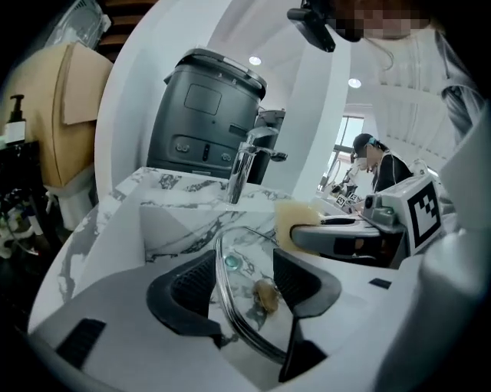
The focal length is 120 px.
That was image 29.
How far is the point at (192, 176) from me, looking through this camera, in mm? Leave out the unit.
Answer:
268
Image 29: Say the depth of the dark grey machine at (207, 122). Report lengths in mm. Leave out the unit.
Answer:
493
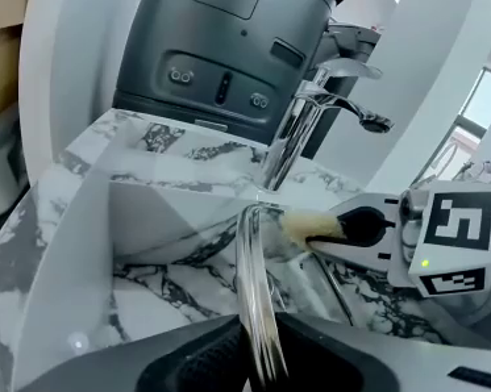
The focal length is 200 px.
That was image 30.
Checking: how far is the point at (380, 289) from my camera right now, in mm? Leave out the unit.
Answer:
278
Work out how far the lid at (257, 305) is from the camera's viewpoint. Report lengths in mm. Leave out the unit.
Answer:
92
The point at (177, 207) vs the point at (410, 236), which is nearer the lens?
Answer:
point at (410, 236)
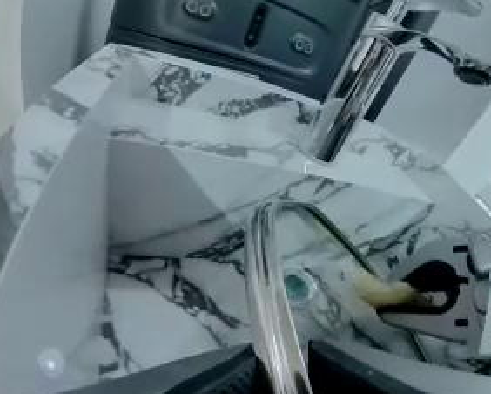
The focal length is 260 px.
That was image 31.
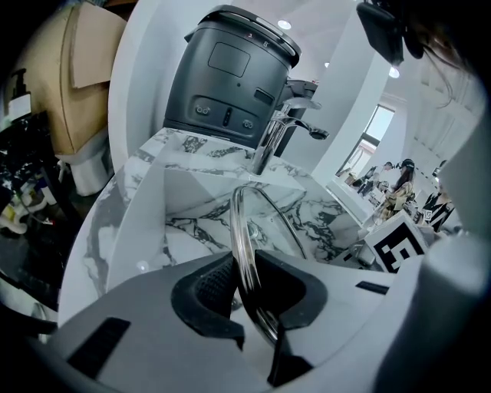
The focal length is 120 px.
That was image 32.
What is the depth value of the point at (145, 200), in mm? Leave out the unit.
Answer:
95
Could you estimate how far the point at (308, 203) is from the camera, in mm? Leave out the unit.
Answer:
353
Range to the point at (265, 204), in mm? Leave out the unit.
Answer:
325
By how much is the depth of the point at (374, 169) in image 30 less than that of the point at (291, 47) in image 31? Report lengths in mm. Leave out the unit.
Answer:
83
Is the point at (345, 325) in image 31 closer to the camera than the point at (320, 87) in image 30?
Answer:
No
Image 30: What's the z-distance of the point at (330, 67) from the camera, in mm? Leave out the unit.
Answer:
200
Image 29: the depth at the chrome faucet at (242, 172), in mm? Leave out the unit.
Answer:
261
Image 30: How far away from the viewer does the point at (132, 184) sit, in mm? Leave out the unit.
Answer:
187
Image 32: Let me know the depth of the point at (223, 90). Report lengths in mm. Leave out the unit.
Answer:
398
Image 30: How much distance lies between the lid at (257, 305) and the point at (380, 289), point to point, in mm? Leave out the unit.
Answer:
314
